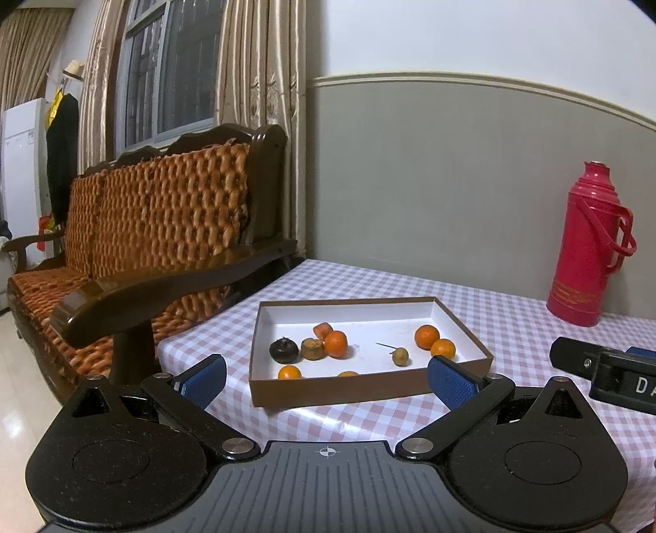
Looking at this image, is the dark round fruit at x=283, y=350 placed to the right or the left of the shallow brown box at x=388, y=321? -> left
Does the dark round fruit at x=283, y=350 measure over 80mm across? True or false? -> false
